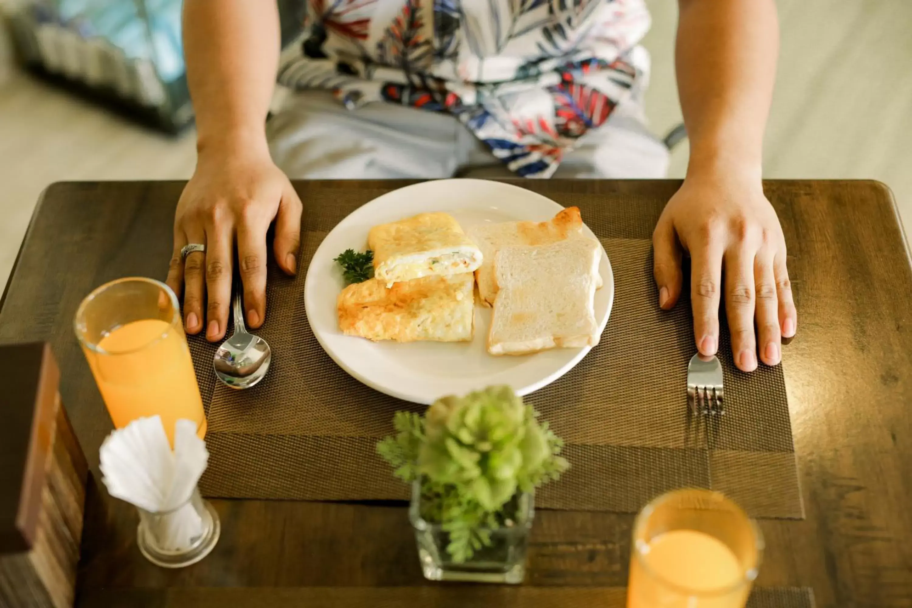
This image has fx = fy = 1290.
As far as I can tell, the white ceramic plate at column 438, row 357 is 39.6 inches from the camera.
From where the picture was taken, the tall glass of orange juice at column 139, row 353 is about 34.6 inches away.
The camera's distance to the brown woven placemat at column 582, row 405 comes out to 38.4 inches.
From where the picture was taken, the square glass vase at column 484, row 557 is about 33.7 inches away.
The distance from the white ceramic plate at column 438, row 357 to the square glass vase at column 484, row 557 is 7.8 inches.
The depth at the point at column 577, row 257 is 40.9 inches.
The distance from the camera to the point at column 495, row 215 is 44.4 inches.
